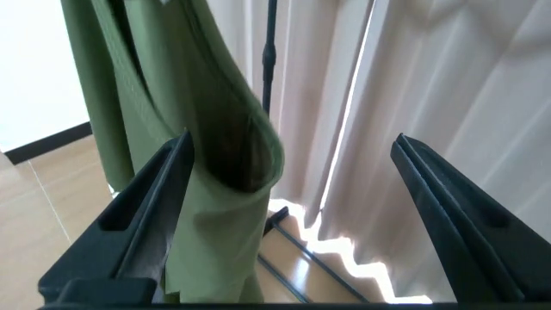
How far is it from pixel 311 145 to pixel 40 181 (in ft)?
4.659

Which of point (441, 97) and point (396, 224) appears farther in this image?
point (396, 224)

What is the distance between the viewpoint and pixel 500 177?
651 mm

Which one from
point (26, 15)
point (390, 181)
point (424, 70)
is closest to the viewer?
point (424, 70)

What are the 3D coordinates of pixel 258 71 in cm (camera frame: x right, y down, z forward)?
(-4.9, -28.4, 93.1)

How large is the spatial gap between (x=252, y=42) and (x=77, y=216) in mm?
1138

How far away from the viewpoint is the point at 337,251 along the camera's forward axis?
46.61 inches

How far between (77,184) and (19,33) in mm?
739

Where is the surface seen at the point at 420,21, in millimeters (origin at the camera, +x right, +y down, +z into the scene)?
(312, -287, 586)

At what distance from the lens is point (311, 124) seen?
2.926 feet

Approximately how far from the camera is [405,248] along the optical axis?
96.8 centimetres

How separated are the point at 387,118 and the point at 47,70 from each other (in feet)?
5.327

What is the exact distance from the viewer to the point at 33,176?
56.91 inches

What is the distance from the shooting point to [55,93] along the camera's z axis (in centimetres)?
147.8

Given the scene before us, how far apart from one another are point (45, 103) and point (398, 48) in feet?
5.625

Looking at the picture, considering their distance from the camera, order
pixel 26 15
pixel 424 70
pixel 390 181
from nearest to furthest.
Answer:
pixel 424 70 → pixel 390 181 → pixel 26 15

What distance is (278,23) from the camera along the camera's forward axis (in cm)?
81.1

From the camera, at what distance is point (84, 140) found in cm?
163.9

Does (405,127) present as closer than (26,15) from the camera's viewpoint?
Yes

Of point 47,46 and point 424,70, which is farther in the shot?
point 47,46

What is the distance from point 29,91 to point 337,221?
162.9cm

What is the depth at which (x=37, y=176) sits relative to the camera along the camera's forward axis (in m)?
1.446

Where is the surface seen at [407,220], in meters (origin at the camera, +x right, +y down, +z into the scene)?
(0.435, 0.206, 0.902)
